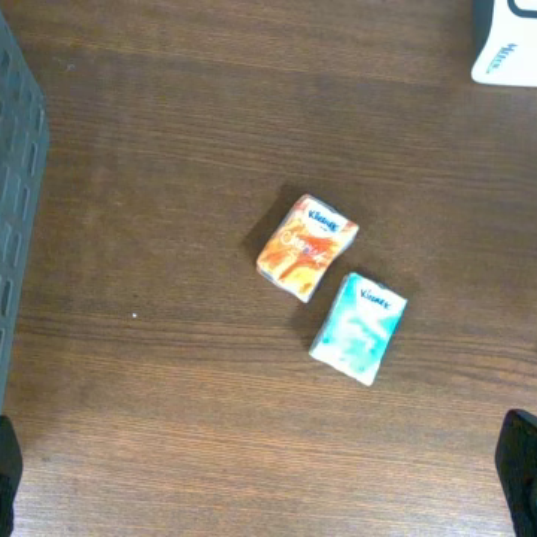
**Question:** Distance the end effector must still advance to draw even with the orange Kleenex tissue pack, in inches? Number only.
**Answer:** 11.8

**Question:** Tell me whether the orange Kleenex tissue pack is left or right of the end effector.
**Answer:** right

